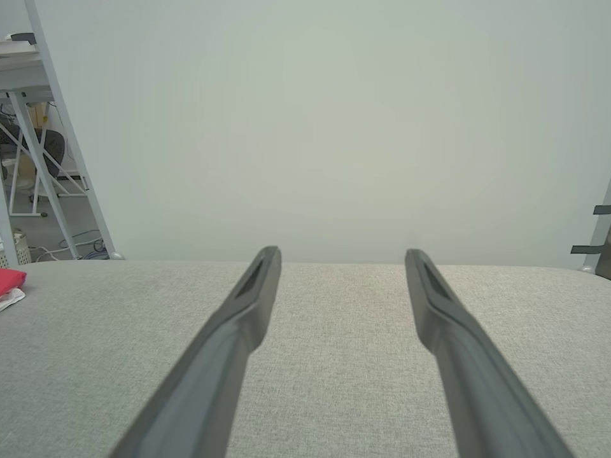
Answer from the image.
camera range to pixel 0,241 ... 1388 mm
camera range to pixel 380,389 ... 268 mm
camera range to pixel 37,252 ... 1588 mm
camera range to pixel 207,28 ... 606 mm
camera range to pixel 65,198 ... 2667 mm
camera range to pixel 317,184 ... 690 mm
